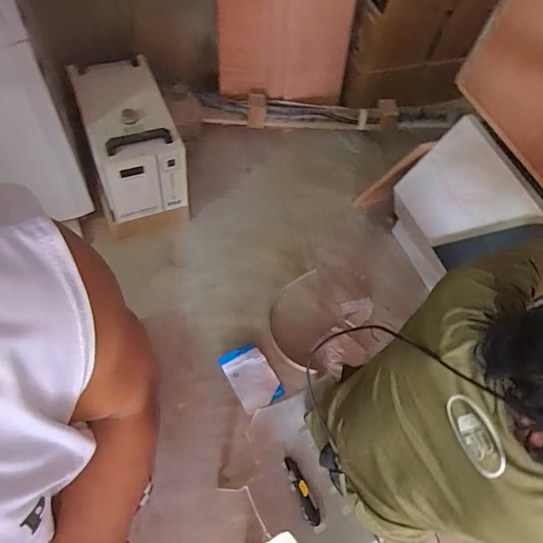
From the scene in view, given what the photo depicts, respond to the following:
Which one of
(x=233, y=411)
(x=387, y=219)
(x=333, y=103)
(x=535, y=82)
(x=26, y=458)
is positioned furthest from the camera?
(x=333, y=103)

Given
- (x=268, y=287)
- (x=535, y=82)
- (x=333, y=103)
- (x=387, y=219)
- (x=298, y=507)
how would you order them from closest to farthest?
1. (x=298, y=507)
2. (x=535, y=82)
3. (x=268, y=287)
4. (x=387, y=219)
5. (x=333, y=103)

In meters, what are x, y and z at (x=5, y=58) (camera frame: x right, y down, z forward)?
(-0.671, -0.538, 1.112)

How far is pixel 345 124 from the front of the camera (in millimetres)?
2044

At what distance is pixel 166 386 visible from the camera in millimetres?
1527

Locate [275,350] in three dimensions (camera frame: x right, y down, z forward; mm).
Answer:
(13, 284, 1582)

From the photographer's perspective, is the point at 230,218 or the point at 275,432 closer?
the point at 275,432

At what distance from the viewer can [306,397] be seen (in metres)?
1.112

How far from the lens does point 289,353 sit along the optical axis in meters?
1.596

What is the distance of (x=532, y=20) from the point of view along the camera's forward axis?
1137 mm

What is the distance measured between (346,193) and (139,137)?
92.9 centimetres

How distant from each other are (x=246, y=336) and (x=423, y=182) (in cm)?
82.7

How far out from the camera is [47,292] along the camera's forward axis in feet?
0.669

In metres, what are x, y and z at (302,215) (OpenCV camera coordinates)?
(0.133, -0.242, 1.913)

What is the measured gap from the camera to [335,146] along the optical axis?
6.699ft

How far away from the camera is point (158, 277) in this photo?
1.742 m

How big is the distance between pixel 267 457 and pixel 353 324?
27.96 inches

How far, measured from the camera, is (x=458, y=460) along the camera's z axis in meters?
0.582

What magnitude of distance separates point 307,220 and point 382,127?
0.603 metres

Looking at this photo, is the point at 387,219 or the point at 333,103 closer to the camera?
the point at 387,219

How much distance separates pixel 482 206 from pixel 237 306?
919 millimetres

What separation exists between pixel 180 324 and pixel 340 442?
975mm

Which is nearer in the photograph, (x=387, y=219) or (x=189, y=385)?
(x=189, y=385)
